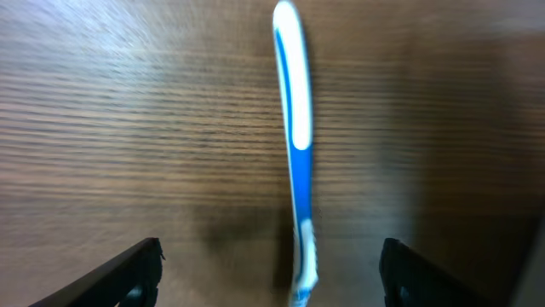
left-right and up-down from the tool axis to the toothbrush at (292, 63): Right: 8 millimeters / up: 58 millimeters.
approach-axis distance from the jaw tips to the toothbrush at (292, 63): 32 millimeters.
